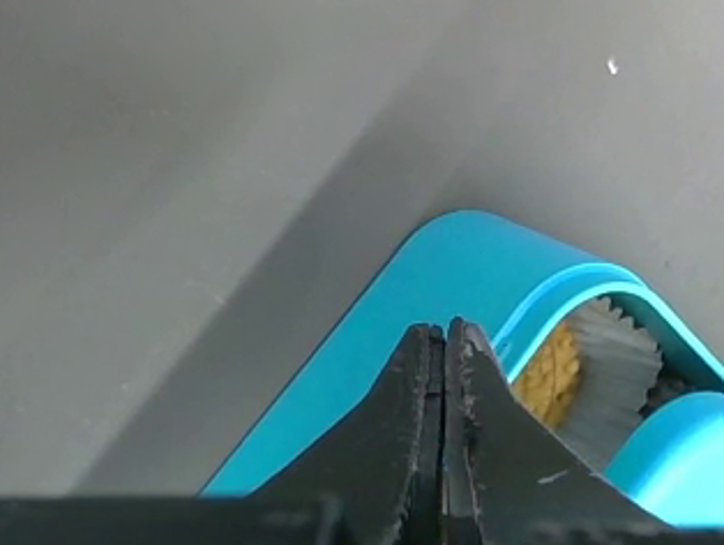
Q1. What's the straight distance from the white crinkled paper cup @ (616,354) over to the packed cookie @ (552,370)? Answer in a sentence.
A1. I get 0.7 inches.

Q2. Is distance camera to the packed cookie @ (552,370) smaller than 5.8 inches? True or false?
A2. false

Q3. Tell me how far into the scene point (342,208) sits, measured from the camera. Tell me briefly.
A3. Roughly 8.3 inches from the viewpoint.

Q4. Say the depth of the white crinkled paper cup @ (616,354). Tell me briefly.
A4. 9.0 inches, roughly.

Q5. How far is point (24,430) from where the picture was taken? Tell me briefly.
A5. Around 7.7 inches.

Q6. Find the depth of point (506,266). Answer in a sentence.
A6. I'd estimate 7.4 inches.

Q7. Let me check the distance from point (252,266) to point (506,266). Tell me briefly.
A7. Approximately 2.3 inches.

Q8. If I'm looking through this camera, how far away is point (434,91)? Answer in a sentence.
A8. I'd estimate 8.4 inches.

